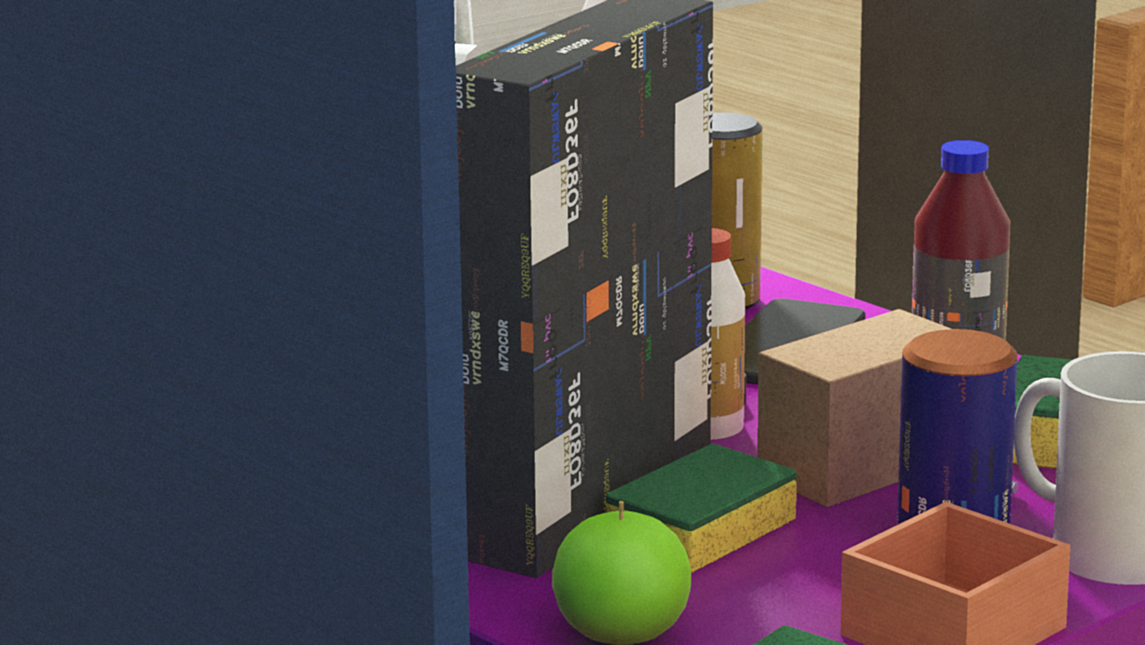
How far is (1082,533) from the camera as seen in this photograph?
1764mm

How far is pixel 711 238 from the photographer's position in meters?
1.941

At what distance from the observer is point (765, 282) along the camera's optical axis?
7.364ft

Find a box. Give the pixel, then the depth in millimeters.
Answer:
(583,267), 1760 millimeters

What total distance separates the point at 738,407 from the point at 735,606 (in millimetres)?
255

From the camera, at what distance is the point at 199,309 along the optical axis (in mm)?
1435

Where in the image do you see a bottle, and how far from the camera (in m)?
[963, 246], 1.988 m

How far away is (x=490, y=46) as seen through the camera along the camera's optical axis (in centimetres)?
555.3

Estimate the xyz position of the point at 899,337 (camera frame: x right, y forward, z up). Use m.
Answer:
(0.202, 1.906, -0.009)

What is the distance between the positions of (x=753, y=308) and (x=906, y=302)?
1220mm

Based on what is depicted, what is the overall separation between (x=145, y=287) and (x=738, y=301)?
1.876 ft

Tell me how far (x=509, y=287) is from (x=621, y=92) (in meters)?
0.134

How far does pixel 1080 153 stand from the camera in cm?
337.4

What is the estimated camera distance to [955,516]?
174.2 centimetres

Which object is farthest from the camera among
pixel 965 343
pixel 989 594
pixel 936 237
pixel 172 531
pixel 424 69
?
pixel 936 237

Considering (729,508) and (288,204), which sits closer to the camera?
(288,204)

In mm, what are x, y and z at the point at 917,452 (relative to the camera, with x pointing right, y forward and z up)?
(199, 1779, -75)

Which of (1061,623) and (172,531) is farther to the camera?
(1061,623)

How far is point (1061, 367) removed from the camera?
197.1 centimetres
